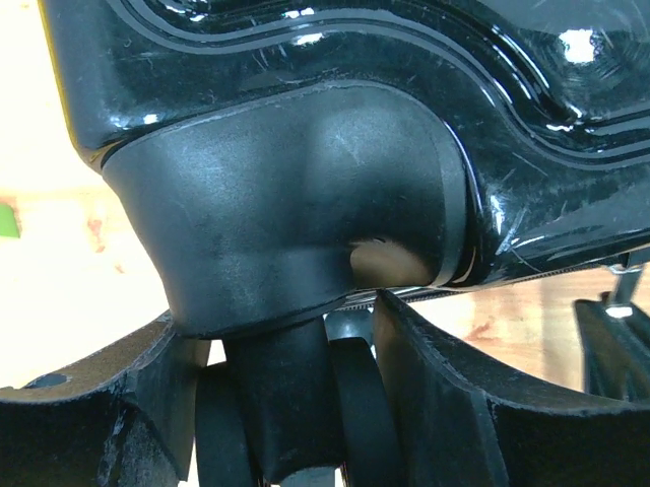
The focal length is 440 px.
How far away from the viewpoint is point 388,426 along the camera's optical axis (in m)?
0.094

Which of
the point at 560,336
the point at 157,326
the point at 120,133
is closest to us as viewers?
the point at 120,133

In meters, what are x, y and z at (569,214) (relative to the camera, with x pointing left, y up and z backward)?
(-0.051, 0.006, -0.095)

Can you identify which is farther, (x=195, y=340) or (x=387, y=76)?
(x=195, y=340)

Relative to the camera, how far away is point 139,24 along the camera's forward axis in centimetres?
7.7

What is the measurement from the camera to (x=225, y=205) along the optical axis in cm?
8.1

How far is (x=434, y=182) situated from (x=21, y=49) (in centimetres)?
34.7

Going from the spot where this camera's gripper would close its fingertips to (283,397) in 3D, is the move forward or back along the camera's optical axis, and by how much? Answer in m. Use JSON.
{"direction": "back", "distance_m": 0.057}

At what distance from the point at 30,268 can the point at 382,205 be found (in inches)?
12.10

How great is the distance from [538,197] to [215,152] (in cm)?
6.6

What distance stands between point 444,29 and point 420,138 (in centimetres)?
2.1

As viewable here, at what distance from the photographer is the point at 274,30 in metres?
0.081

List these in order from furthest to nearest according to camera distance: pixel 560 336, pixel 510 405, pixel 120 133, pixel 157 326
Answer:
pixel 560 336, pixel 157 326, pixel 120 133, pixel 510 405

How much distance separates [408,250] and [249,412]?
49 mm

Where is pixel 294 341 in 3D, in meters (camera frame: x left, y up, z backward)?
(0.007, -0.021, -0.092)

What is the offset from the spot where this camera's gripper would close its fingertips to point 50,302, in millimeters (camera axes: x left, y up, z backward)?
(186, -23, -151)

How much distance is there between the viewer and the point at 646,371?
20.5 cm

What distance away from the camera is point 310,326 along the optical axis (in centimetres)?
9.4

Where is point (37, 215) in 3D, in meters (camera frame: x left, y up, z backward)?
(0.207, 0.020, -0.301)

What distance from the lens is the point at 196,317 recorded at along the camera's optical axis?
0.086 m

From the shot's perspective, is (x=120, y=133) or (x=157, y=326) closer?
(x=120, y=133)

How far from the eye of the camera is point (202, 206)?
81 millimetres

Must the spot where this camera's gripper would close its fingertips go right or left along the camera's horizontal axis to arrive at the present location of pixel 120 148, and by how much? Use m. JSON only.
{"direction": "left", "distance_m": 0.028}

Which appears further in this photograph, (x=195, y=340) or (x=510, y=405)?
(x=195, y=340)

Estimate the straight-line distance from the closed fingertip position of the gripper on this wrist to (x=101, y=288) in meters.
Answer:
0.214

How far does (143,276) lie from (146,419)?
24.8 cm

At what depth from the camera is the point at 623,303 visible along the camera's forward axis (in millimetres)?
223
